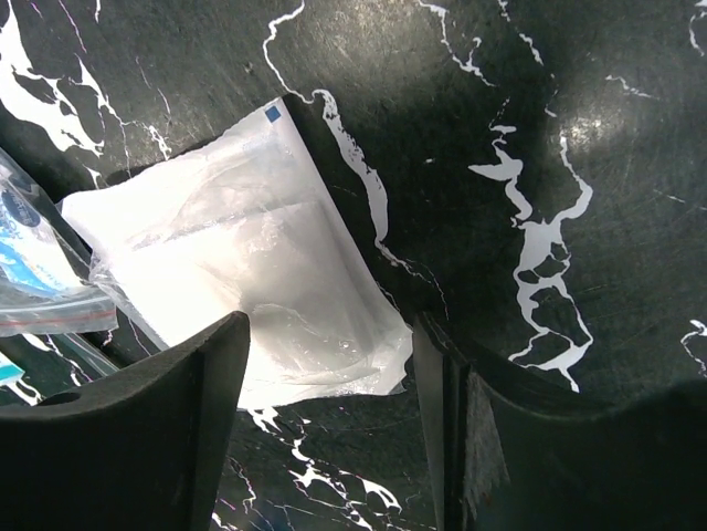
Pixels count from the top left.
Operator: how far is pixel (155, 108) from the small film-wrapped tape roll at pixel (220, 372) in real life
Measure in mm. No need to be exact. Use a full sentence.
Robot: No small film-wrapped tape roll in view, so I can't say.
